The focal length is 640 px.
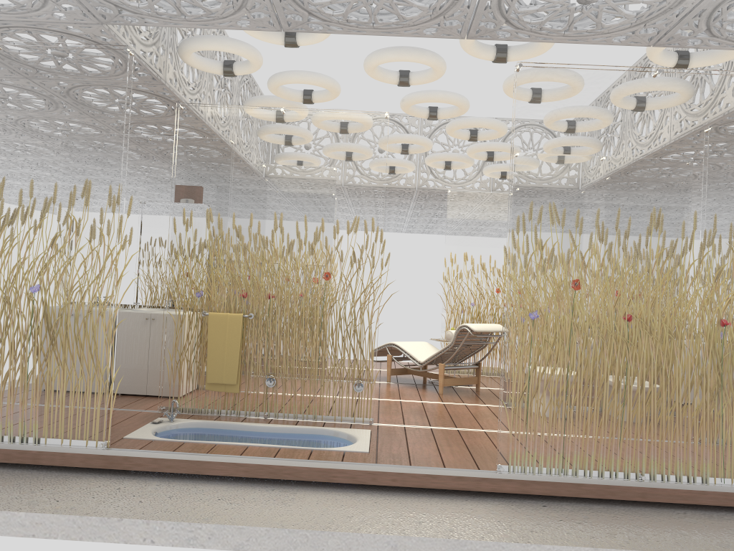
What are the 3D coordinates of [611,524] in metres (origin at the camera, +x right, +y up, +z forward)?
(1.41, -1.43, 3.66)

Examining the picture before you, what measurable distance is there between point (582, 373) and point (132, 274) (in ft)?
15.2

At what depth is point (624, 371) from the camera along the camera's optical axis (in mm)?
3976

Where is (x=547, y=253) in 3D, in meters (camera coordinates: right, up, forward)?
(1.14, 0.14, 4.01)

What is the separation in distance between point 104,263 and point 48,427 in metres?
1.11

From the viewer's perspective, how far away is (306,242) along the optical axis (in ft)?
17.4

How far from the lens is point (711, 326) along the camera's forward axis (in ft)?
13.0

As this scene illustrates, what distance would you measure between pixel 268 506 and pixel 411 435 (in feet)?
5.20

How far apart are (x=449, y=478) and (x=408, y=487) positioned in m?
0.31

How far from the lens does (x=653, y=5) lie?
3587mm

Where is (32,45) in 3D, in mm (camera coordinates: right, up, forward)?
(-2175, 1495, 4136)

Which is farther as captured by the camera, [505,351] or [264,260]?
[264,260]

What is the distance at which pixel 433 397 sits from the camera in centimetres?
682

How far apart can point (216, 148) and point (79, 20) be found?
144cm

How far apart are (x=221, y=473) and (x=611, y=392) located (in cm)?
252

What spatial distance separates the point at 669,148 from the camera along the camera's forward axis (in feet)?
13.1

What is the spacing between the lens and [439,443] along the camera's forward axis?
4.71 m

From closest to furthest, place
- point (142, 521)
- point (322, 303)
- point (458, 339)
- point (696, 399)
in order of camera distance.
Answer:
point (142, 521)
point (696, 399)
point (322, 303)
point (458, 339)

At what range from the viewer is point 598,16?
377cm

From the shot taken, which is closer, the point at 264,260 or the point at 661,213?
the point at 661,213

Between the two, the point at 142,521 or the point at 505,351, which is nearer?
the point at 142,521

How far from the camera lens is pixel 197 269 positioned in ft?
17.5

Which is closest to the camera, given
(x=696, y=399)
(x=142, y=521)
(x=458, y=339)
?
(x=142, y=521)
